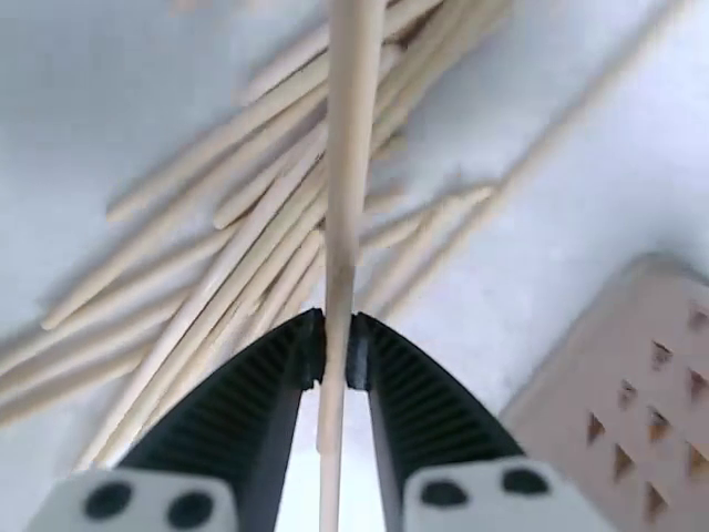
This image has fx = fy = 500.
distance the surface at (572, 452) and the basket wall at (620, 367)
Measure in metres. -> 0.032 m.
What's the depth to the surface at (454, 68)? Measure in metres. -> 0.139 m.
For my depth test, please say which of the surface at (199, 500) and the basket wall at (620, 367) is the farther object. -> The basket wall at (620, 367).
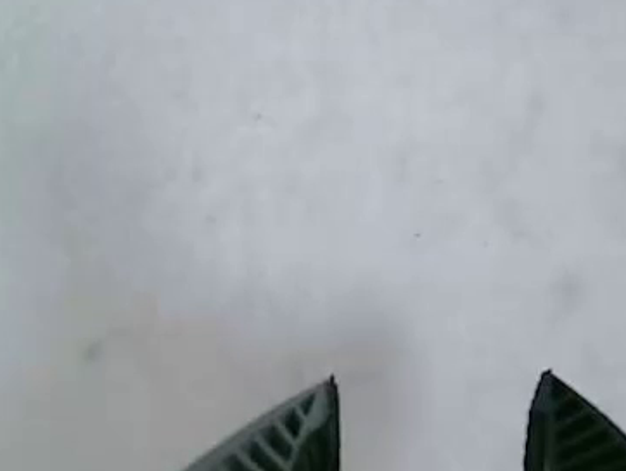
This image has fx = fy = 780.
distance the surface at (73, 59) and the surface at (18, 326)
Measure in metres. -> 0.075 m.
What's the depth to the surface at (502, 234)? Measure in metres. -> 0.179 m.
